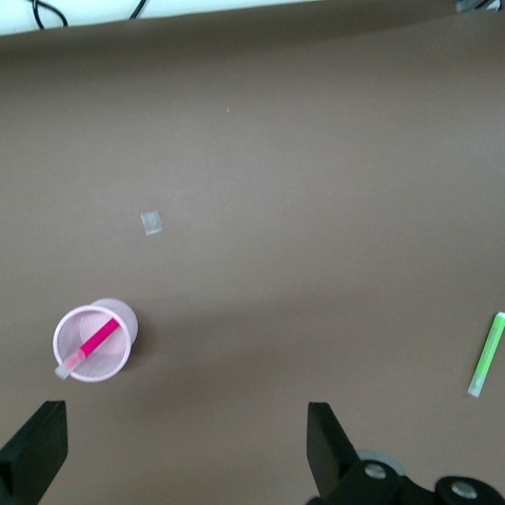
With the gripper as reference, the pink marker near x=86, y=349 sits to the left.
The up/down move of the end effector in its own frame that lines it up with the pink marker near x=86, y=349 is 8 cm down.
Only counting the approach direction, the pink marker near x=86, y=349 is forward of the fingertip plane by 33 cm.
